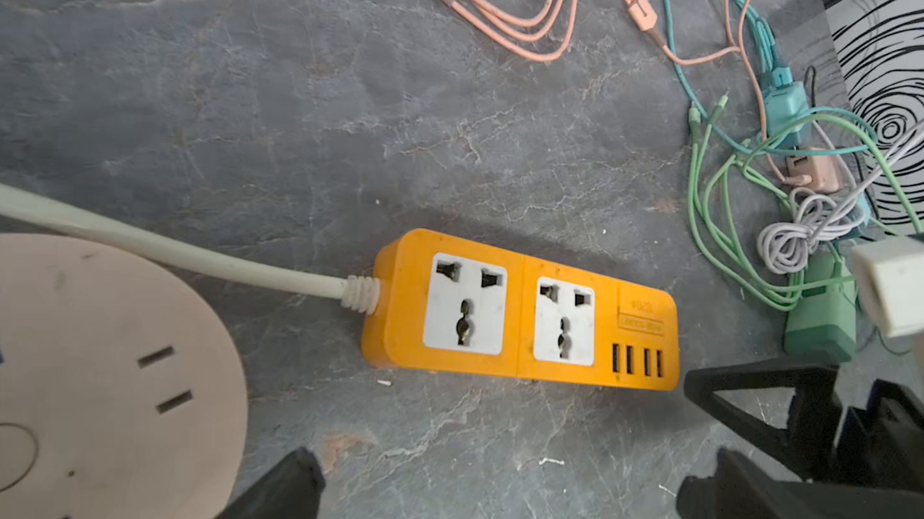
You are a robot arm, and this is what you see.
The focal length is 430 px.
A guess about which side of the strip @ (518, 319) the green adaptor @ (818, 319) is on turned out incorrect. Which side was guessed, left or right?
left
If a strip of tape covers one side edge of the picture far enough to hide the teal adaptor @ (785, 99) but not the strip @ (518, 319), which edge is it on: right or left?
right
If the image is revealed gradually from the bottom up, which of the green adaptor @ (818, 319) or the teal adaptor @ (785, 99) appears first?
the green adaptor
